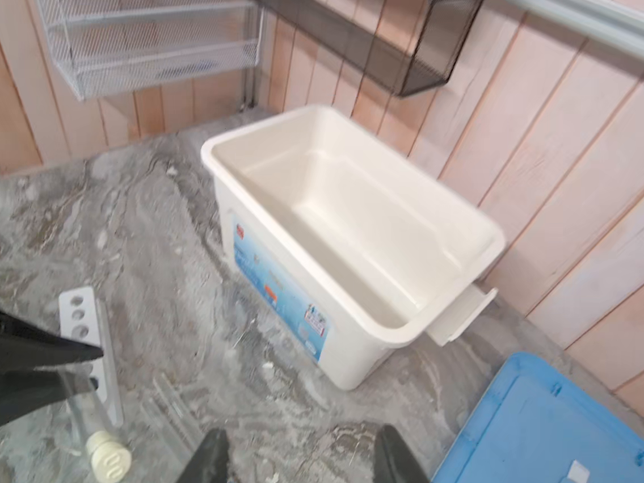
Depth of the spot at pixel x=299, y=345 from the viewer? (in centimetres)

Around 50.5 centimetres.

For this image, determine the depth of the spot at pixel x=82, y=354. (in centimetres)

The spot at pixel x=82, y=354 sits about 25.5 centimetres away.

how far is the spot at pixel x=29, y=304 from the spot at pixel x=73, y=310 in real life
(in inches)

Roughly 3.8 inches.

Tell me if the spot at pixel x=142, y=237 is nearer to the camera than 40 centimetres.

no

